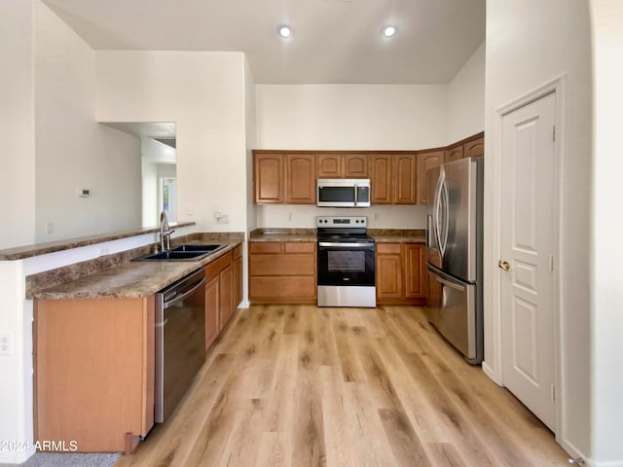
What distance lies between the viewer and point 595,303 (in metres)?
1.42

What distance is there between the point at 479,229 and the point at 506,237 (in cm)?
36

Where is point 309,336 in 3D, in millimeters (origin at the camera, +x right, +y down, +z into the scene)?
(-25, 1056, 3021)

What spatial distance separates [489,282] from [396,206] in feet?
7.87

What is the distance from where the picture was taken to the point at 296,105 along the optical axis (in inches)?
176

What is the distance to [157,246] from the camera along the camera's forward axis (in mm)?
2672

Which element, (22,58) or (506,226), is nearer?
(506,226)

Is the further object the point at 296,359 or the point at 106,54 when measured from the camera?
the point at 106,54

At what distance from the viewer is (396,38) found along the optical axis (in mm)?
3336

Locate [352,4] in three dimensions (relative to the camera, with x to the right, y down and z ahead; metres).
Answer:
(0.39, -2.18, 2.79)

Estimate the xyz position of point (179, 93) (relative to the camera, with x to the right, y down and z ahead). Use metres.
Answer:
(-1.64, -1.73, 3.65)

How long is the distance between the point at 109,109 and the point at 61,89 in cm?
54

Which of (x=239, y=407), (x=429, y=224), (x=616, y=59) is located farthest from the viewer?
(x=429, y=224)

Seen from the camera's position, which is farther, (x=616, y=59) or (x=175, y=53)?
(x=175, y=53)

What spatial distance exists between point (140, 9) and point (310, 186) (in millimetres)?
2618

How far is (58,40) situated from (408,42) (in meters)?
3.78

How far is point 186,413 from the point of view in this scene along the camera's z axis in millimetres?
1854

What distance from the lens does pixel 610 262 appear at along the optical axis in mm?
1418

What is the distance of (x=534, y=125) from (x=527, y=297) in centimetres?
109

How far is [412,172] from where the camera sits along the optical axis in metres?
4.21

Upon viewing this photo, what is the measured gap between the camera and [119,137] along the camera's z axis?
4059 millimetres

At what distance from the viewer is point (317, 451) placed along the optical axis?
61.5 inches

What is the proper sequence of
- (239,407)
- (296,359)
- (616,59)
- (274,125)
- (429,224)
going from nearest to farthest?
1. (616,59)
2. (239,407)
3. (296,359)
4. (429,224)
5. (274,125)
